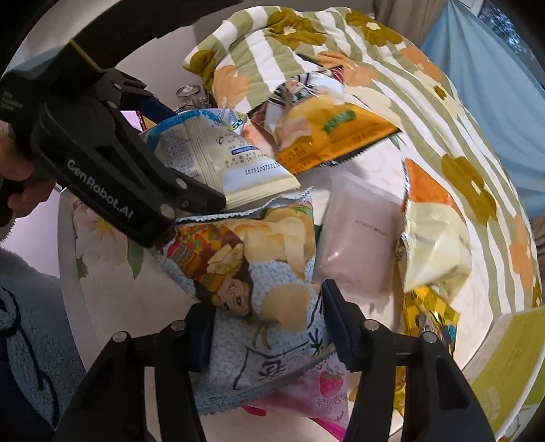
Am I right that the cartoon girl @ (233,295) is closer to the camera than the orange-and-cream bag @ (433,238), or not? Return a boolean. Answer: true
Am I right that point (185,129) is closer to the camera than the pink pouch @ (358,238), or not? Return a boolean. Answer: true
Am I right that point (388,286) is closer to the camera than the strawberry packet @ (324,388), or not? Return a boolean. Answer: false
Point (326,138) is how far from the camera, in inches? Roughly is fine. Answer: 6 in
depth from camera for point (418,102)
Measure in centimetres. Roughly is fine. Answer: 51 cm
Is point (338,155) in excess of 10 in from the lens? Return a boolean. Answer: false
